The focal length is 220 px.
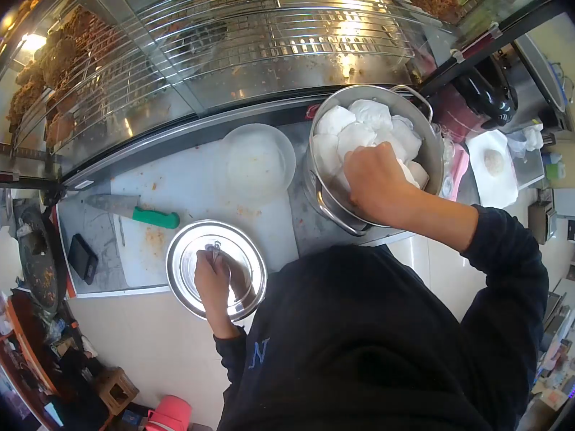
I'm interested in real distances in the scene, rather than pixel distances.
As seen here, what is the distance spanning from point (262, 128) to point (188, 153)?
0.579 ft

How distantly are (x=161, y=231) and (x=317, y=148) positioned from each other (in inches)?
14.71

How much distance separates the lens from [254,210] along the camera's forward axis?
1.451 ft

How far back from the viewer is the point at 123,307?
1209 millimetres

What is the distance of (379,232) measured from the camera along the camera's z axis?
46.3 centimetres

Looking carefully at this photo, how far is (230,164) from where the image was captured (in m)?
0.44

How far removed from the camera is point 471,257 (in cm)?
18.7

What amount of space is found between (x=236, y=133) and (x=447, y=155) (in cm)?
46.1

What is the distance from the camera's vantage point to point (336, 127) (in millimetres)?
318

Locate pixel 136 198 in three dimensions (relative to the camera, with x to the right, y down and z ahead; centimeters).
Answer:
(-35.5, -3.9, 43.4)

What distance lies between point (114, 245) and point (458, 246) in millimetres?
694

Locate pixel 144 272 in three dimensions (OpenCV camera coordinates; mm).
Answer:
(-342, 136, 437)

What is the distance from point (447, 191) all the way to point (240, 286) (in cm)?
49.5

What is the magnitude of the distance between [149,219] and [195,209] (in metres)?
0.11

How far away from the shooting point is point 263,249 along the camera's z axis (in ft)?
1.45

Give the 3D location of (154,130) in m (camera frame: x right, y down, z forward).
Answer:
(-0.229, -0.146, 0.314)

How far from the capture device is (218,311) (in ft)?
1.13

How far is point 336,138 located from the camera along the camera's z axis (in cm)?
32.0
